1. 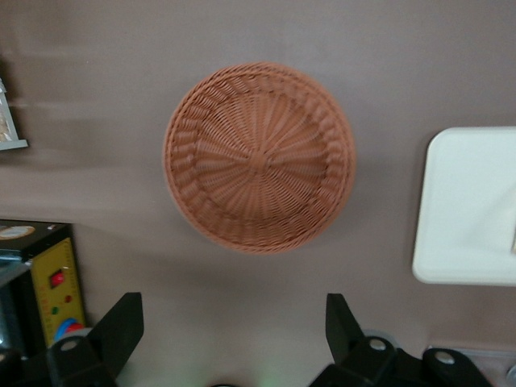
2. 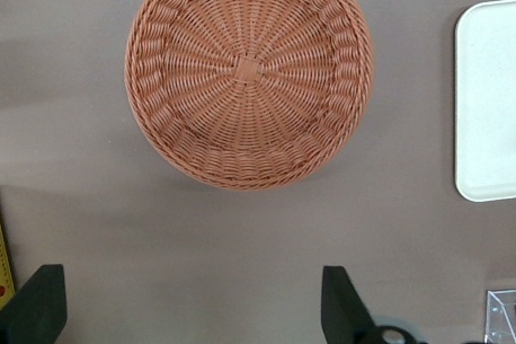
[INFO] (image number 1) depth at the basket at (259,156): 51.0 cm
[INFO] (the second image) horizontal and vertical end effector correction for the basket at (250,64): right 4.1 cm, up 7.1 cm
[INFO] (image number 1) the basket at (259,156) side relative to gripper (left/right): right
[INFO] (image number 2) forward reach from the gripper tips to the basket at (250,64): 40.7 cm
